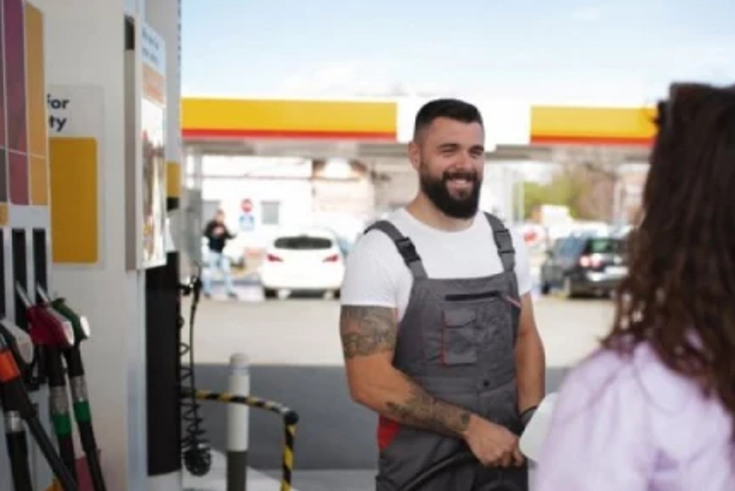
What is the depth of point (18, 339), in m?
3.201
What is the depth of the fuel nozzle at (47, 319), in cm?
354.9
